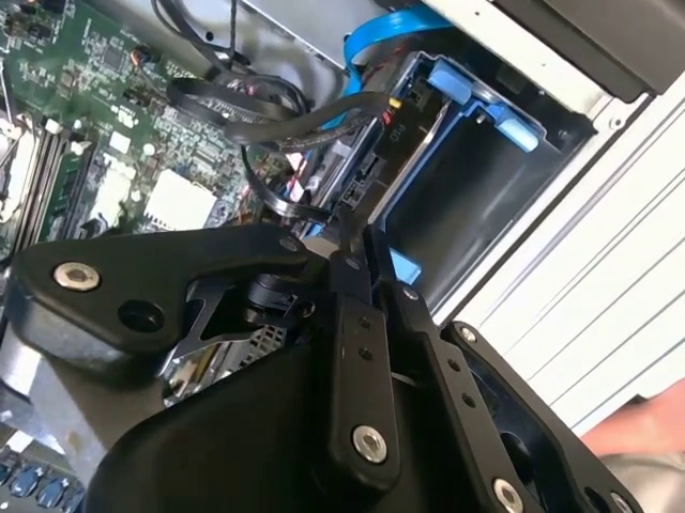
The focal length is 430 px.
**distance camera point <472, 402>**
~8.5cm

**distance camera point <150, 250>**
~8.5cm

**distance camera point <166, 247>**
~8.8cm

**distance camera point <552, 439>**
~8.9cm

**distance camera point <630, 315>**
~36.0cm

